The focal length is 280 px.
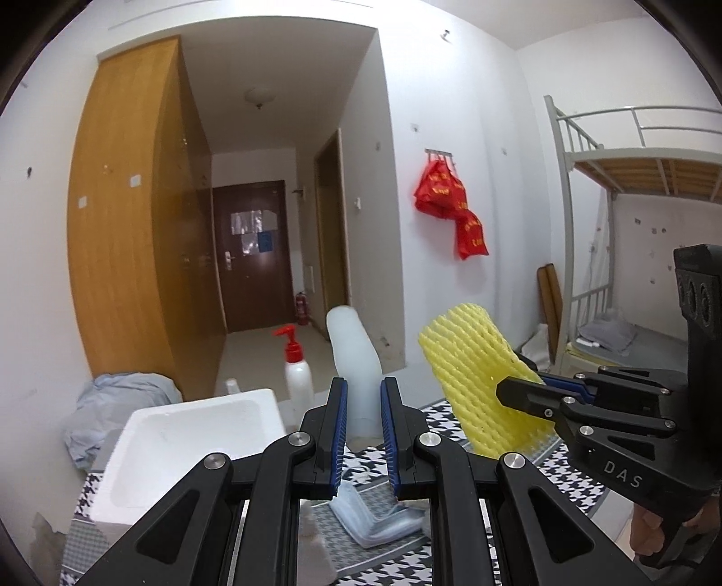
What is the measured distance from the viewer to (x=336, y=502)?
10.98 inches

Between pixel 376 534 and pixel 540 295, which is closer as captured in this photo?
pixel 376 534

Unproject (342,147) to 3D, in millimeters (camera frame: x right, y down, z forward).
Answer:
(-167, -1331, 1933)

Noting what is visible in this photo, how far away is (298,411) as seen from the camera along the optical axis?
0.394 m

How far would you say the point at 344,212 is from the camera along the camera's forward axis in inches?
82.53

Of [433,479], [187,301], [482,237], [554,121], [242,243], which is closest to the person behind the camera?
[433,479]

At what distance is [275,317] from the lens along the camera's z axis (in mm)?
3825

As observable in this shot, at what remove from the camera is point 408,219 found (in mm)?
1414

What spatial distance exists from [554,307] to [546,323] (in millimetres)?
175

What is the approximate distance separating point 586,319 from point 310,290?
9.927 feet

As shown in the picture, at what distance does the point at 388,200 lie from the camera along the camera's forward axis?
1471mm

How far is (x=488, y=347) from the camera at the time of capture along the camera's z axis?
0.162 m

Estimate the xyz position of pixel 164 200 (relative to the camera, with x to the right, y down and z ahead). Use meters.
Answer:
(-1.123, -0.641, 1.177)

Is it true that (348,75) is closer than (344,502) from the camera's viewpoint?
No

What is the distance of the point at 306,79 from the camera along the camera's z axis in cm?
166.9

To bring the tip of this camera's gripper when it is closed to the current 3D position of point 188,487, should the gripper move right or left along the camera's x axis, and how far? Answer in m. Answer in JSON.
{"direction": "left", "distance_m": 0.046}

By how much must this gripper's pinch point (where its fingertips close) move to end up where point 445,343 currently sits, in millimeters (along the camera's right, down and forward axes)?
(56, -14, 51)

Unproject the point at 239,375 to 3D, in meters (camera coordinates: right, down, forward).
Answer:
(-1.126, 0.564, 2.321)

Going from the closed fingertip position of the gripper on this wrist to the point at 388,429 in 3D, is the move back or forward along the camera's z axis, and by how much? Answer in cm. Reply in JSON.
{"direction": "back", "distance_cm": 4.1}

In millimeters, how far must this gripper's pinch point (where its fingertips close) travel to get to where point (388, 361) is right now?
1708

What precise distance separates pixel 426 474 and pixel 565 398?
9.4 centimetres

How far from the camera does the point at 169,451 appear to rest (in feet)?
0.773

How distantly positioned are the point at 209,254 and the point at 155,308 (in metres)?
2.092

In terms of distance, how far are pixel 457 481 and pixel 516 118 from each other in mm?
2591

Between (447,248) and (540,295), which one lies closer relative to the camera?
(447,248)

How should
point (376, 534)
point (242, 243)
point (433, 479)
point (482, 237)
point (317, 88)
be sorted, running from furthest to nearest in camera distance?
1. point (242, 243)
2. point (317, 88)
3. point (482, 237)
4. point (376, 534)
5. point (433, 479)

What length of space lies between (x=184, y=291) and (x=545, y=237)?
9.389 feet
